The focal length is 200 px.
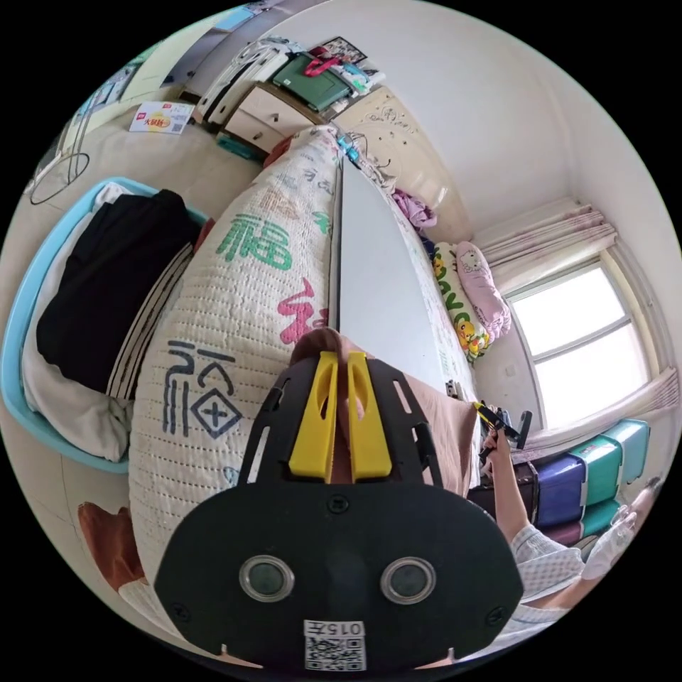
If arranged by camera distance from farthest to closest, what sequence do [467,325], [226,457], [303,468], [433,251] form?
[433,251]
[467,325]
[226,457]
[303,468]

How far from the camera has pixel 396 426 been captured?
0.246ft

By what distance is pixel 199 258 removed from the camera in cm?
18.3

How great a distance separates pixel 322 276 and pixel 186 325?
21.1 centimetres

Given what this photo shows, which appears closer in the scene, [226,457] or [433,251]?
[226,457]

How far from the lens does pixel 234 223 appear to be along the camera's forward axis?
0.726ft

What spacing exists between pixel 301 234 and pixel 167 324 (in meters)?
0.25

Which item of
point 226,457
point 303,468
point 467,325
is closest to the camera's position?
point 303,468

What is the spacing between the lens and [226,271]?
184 mm

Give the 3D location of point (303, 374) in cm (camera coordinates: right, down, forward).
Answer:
(-2.1, 1.4, 10.2)

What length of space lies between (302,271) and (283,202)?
0.18m

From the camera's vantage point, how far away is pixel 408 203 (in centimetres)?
153.9

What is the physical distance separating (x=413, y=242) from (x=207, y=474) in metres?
1.54

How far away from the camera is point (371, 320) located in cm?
33.4

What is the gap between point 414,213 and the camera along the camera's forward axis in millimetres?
1569

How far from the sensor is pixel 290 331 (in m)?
0.22

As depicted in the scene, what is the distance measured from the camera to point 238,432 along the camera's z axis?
13.9 cm

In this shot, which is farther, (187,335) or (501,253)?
(501,253)

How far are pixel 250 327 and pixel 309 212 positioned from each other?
1.007ft

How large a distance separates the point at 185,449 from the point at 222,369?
0.238 ft

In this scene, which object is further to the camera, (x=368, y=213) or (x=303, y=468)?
(x=368, y=213)

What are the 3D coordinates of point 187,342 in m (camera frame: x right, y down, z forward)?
(-0.134, -0.004, 0.141)

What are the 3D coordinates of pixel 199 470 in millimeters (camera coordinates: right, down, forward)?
(-105, 90, 107)
